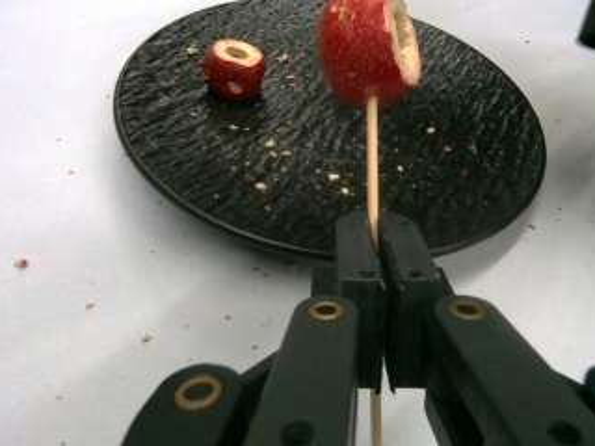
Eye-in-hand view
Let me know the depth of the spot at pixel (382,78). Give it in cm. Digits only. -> 8.6
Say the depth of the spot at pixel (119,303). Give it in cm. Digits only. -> 14.6
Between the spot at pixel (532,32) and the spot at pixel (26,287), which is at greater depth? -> spot at pixel (532,32)
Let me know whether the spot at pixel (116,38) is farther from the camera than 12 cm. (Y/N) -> Y
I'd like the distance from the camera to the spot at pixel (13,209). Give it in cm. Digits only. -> 16.8
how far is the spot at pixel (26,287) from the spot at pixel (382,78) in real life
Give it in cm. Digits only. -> 13.9
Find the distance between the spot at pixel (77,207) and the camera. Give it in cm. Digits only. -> 17.1
